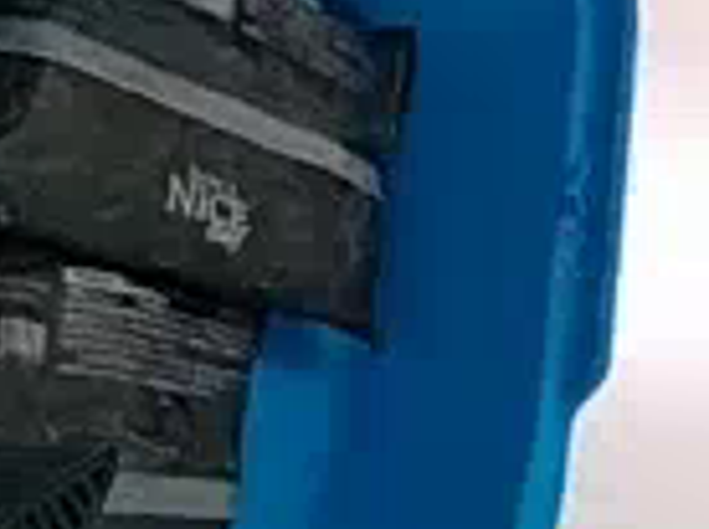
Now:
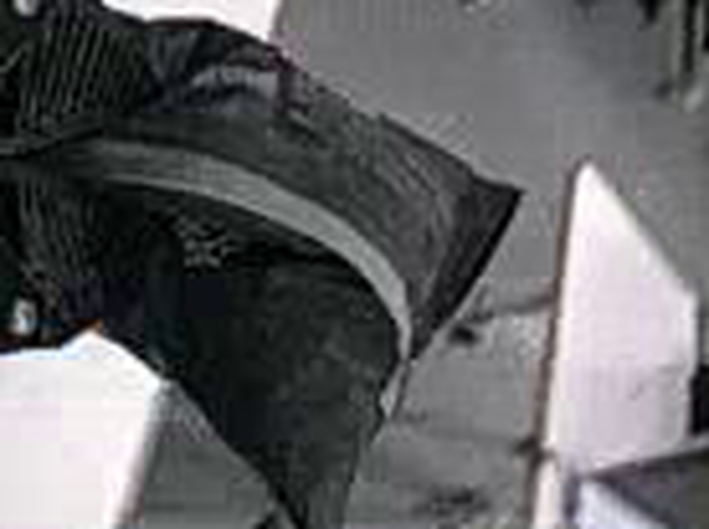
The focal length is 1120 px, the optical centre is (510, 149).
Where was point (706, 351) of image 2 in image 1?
out of view
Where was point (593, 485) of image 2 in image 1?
out of view
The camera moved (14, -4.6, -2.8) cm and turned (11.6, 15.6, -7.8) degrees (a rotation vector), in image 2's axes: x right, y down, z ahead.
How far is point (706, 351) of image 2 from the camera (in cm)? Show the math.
Match in image 1: out of view, so can't triangulate
Depth by eye ≈ 149.8 cm
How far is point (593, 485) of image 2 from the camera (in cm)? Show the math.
Match in image 1: out of view, so can't triangulate
Depth by eye ≈ 107.2 cm
